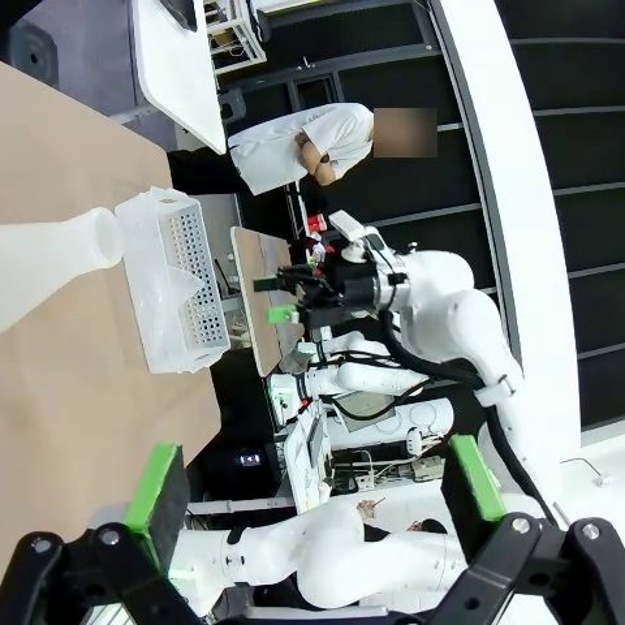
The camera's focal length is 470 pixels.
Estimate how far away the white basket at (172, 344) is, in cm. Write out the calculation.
Physical size ≈ 28.4 cm
Opposite edges: (152, 189), (191, 371)
Size in the image = √((191 − 152)² + (371 − 189)²) = 186 px
Distance from the camera = focal length × physical size / size in the image = 470 × 28.4 / 186 = 71.8 cm
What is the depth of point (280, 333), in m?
2.204
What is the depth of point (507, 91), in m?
4.082
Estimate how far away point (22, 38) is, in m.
0.989
